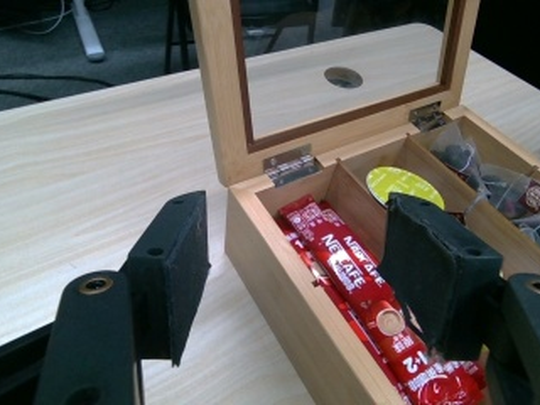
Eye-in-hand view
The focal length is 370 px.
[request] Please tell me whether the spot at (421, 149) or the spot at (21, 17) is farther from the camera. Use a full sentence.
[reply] Between the spot at (421, 149) and the spot at (21, 17), the more distant from the lens is the spot at (21, 17).
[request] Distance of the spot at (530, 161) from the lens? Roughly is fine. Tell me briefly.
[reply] The camera is separated from the spot at (530, 161) by 28cm.
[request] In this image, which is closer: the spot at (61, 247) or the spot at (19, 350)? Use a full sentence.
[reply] Between the spot at (61, 247) and the spot at (19, 350), the one that comes first in depth is the spot at (19, 350).
